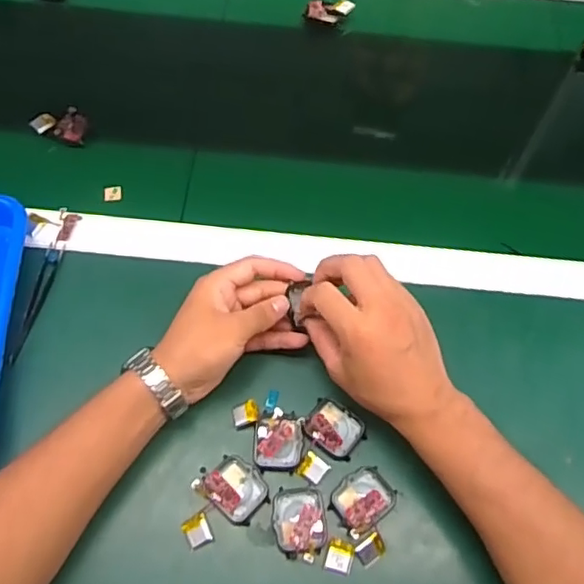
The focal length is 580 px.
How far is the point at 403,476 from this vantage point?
0.45 metres

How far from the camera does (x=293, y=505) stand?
0.44 m

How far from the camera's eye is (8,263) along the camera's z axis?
1.615 ft

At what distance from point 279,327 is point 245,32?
98.6 centimetres

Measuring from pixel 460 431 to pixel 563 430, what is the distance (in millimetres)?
127

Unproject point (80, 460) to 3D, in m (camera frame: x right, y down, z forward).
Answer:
(-0.147, 0.117, 0.405)

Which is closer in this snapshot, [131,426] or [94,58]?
[131,426]

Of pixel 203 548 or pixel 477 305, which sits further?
pixel 477 305

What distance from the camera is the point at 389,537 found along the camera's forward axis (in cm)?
43.4

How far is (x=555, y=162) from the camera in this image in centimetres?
89.5

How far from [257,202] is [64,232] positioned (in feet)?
0.69

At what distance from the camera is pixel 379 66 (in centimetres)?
120.5

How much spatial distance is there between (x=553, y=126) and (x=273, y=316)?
2.150ft

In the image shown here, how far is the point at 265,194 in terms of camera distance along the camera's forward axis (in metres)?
0.65

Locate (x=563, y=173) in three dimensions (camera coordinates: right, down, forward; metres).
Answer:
(0.414, -0.181, 0.889)

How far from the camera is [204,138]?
1.37 meters

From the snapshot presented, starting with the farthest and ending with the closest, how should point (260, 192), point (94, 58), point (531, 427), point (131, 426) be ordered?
1. point (94, 58)
2. point (260, 192)
3. point (531, 427)
4. point (131, 426)

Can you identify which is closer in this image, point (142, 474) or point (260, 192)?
point (142, 474)

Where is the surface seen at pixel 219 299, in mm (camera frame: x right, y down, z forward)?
(-56, 6, 453)

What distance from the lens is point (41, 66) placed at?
125.3cm

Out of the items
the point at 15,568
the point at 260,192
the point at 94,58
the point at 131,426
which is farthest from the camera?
the point at 94,58

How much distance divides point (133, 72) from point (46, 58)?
178 millimetres

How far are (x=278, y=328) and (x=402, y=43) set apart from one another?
35.59 inches
